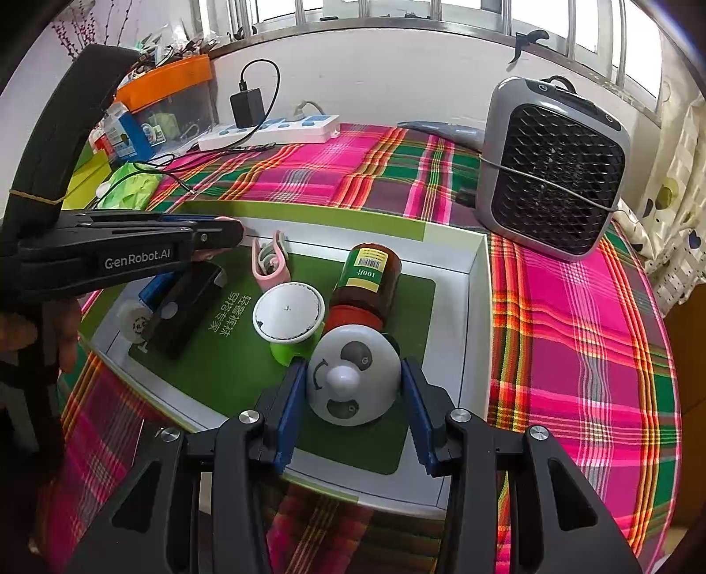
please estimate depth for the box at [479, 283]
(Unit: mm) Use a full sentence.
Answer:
The box at [479, 283] lies at roughly 138 mm from the camera.
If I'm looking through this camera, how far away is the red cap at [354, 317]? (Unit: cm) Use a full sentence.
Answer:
The distance from the camera to the red cap at [354, 317] is 12.1 cm.
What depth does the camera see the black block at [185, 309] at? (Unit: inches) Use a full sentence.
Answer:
From where the picture was taken, the black block at [185, 309] is about 5.4 in away.
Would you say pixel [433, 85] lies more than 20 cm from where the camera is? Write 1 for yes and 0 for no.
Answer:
1
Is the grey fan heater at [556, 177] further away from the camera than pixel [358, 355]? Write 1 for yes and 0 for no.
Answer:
1
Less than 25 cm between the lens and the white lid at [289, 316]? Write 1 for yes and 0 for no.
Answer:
1
